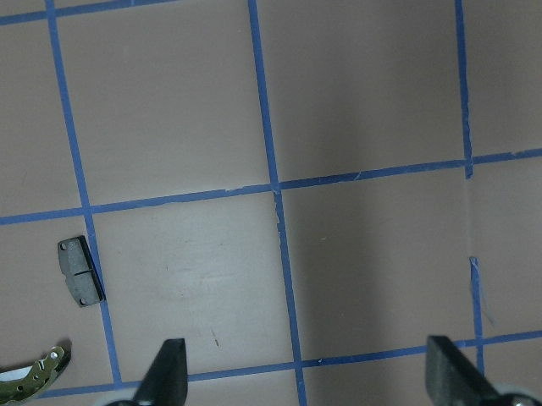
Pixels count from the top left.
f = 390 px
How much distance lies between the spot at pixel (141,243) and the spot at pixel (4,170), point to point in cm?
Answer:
Approx. 19.1 cm
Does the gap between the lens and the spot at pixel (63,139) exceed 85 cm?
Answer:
No
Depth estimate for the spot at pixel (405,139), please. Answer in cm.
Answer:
Approx. 48.6 cm
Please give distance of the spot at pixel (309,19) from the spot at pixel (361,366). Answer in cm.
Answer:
Approx. 44.6 cm
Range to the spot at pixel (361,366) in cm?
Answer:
Approx. 52.1 cm
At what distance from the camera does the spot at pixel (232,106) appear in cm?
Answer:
Approx. 48.0 cm
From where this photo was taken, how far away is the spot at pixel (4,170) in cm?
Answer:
Approx. 48.9 cm
